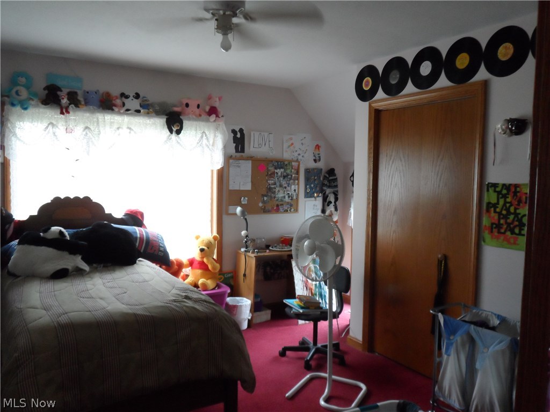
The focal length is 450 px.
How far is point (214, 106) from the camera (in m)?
4.211
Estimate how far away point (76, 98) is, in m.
3.596
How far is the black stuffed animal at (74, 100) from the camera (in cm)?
365.1
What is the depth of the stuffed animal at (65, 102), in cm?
354.5
